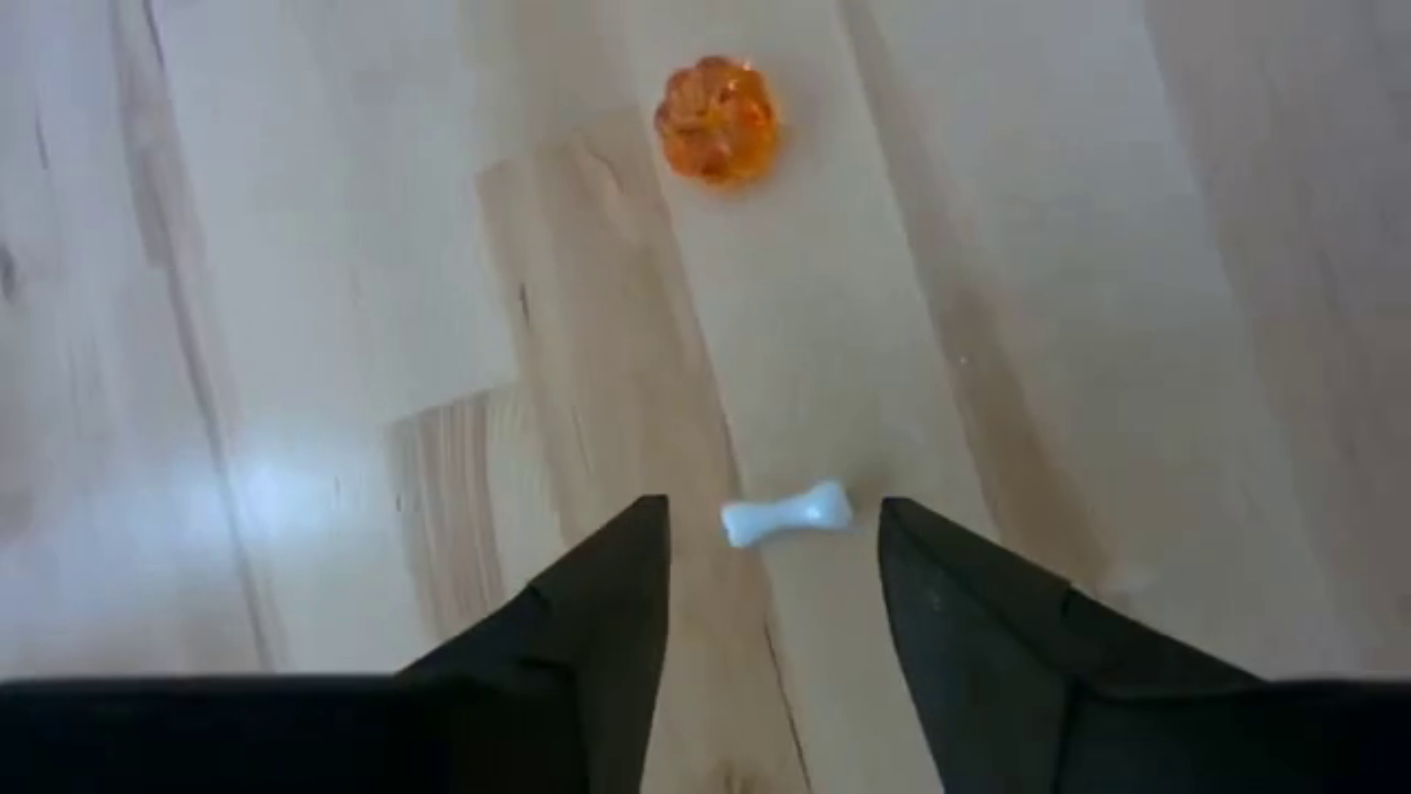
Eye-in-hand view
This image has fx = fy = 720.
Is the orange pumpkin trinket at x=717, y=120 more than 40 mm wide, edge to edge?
no

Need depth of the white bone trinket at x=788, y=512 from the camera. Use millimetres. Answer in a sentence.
The white bone trinket at x=788, y=512 is at a depth of 138 mm.

